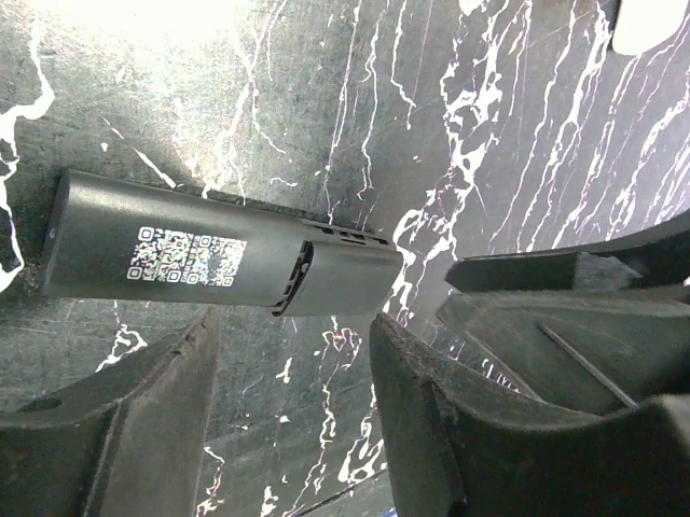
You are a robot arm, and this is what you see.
Input: Find the true width of the remote control at <218, 259>. In cm, please. Tell me briefly.
Output: Close to 3.8 cm.
Input: What's the depth of the remote control at <218, 259> in this frame in cm? Tell me briefly.
Output: Somewhere near 16.5 cm.
